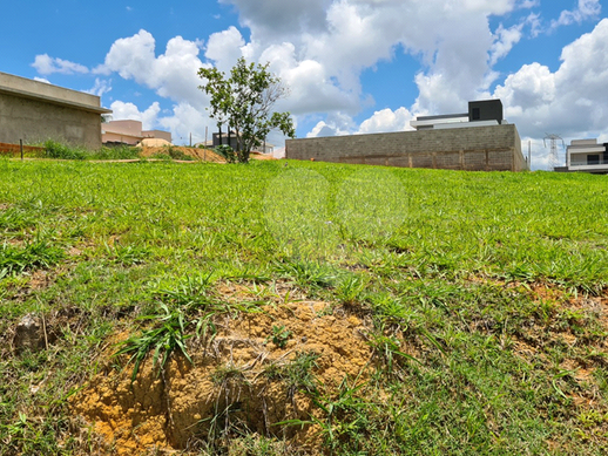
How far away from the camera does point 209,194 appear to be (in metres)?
7.07

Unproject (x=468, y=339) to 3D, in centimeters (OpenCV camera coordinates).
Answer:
(109, 73, 302)

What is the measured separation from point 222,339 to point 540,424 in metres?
1.87

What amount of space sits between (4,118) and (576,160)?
6064 centimetres

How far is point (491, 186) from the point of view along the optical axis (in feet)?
33.3

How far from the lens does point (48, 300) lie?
336 centimetres

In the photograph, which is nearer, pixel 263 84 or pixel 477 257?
pixel 477 257

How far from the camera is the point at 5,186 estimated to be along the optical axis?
6.39m

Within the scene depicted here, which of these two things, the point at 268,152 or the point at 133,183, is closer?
the point at 133,183

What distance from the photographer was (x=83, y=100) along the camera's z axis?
80.7ft

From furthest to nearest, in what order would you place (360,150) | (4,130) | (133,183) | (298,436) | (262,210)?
(360,150), (4,130), (133,183), (262,210), (298,436)

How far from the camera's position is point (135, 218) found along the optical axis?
5.17 metres

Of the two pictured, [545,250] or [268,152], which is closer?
[545,250]

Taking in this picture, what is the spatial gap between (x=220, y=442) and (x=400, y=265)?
2.10 meters

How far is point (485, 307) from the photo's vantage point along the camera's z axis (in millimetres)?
3295

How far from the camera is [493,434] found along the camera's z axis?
2540mm

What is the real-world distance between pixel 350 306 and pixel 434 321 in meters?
0.58

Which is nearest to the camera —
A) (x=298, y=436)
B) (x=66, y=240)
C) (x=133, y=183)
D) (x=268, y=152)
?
(x=298, y=436)

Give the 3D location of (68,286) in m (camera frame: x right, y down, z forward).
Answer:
(-1.68, 0.42, 3.50)

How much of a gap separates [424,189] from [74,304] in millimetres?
7140

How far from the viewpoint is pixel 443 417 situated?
259cm

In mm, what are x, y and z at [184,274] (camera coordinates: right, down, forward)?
(-820, 326, 3335)

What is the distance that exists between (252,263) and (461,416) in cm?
197
